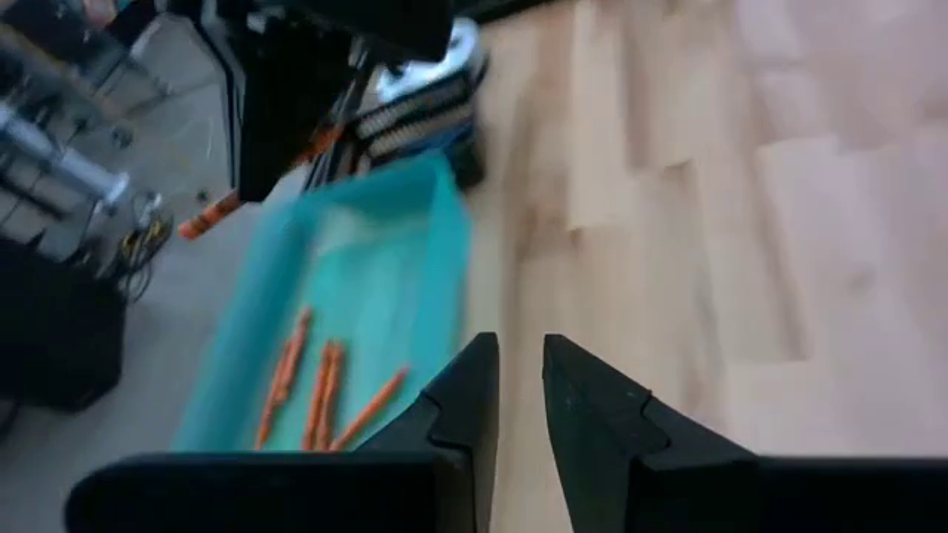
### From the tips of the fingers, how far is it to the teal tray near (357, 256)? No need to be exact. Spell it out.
Thirty-five centimetres.

